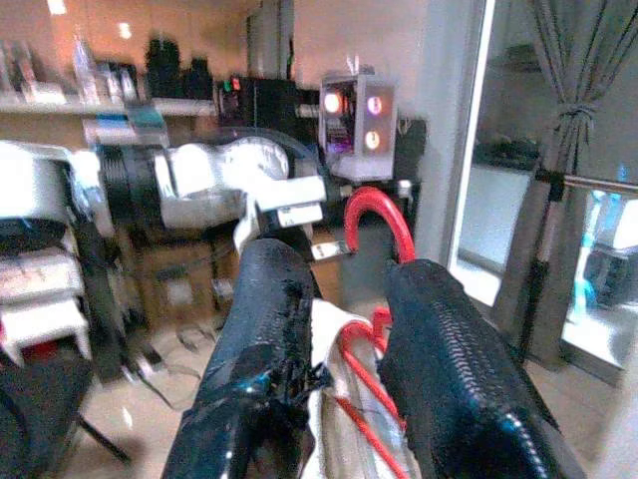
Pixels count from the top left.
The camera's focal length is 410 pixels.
Question: Tell me which of the spot at pixel column 74, row 168 and the spot at pixel column 564, row 64 sits nearer to the lens. Use a full sentence.
Answer: Of the spot at pixel column 74, row 168 and the spot at pixel column 564, row 64, the one in front from the camera's view is the spot at pixel column 74, row 168.

Question: For this image, determine the depth of the spot at pixel column 226, row 180. Use a full sentence.
Answer: From the lens, the spot at pixel column 226, row 180 is about 33.0cm away.

Question: Length of the straight line joining the spot at pixel column 43, row 406 and the spot at pixel column 226, row 180? Use a full sentence.
Answer: The distance from the spot at pixel column 43, row 406 to the spot at pixel column 226, row 180 is 88.1cm.

Question: What is the distance between the spot at pixel column 66, row 368 and the spot at pixel column 74, row 168, measured point to point? Use a full sentence.
Answer: The estimated distance from the spot at pixel column 74, row 168 to the spot at pixel column 66, row 368 is 85.2cm.

Question: Work out which of the spot at pixel column 43, row 406 and the spot at pixel column 166, row 197 is closer to the camera. Use a full sentence.
Answer: Weighing the spot at pixel column 43, row 406 against the spot at pixel column 166, row 197 for camera distance, the nearer is the spot at pixel column 166, row 197.

Question: Tell me which of the spot at pixel column 230, row 177 and the spot at pixel column 66, row 368 is more distant from the lens. Use a full sentence.
Answer: For the spot at pixel column 230, row 177 versus the spot at pixel column 66, row 368, the deeper object is the spot at pixel column 66, row 368.

Question: How far does the spot at pixel column 166, row 197 sit from the spot at pixel column 230, row 177? Use a full sentence.
Answer: Going straight from the spot at pixel column 230, row 177 to the spot at pixel column 166, row 197 covers 5.3cm.

